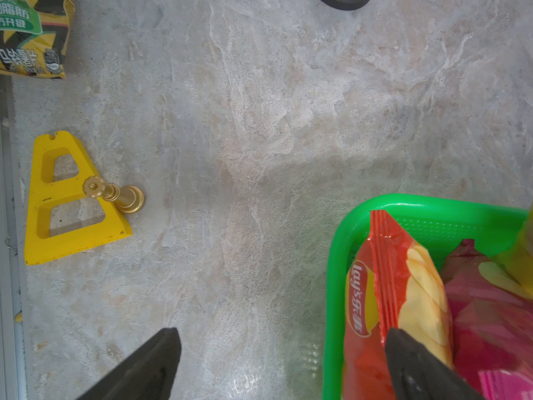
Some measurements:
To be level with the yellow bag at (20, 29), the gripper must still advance 195 millimeters.
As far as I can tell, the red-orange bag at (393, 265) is 119 millimeters from the camera.
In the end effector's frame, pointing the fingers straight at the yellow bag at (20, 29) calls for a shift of 245 millimeters to the left and 135 millimeters up.
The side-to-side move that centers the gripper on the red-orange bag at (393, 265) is 59 millimeters to the right.
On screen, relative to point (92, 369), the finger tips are higher.
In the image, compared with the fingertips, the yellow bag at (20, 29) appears higher.
